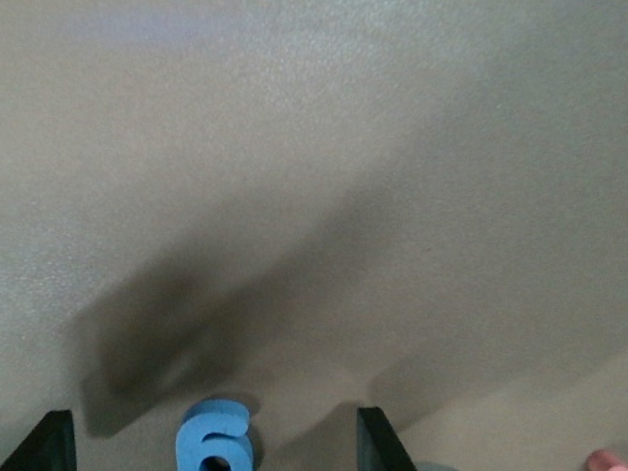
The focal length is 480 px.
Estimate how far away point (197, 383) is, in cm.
15.2
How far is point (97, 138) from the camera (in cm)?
13.6
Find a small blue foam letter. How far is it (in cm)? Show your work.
Location: (213, 444)
Edge pixels: (176, 451), (252, 451)
Apparent span = 252 - 176 = 76 px
Real span ≈ 2.4 cm
Distance from the camera = focal length * real span / apparent span = 480 * 2.4 / 76 = 15.2 cm
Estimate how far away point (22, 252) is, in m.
0.14
